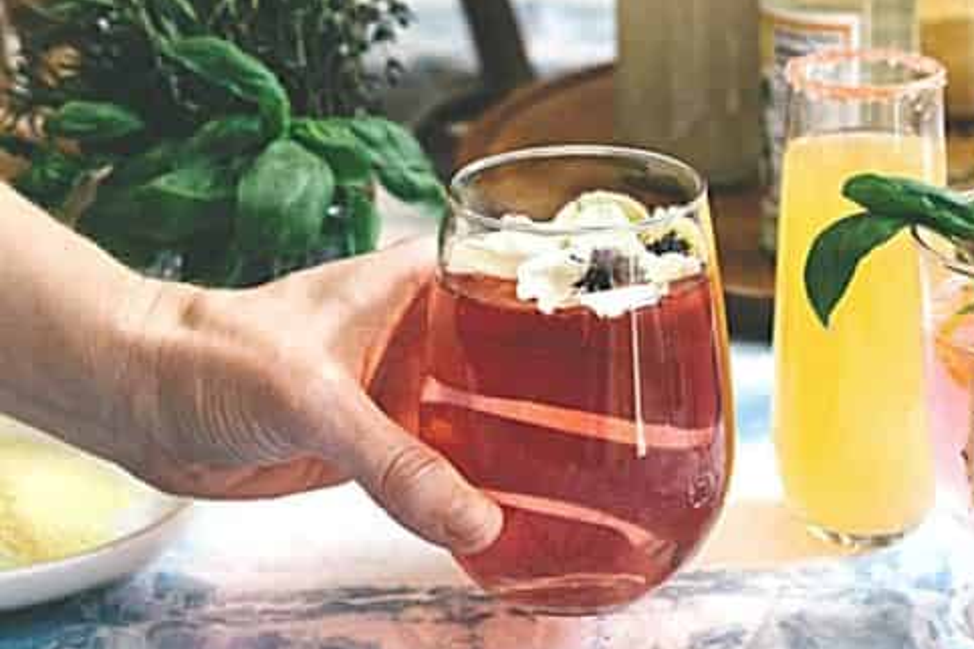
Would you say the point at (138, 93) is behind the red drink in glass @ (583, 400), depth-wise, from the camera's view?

Yes

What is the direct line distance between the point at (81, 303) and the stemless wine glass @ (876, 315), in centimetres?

24.2cm

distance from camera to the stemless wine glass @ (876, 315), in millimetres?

1131mm

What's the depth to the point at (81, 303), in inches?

42.5in

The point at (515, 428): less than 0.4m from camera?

No

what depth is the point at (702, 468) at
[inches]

41.7in

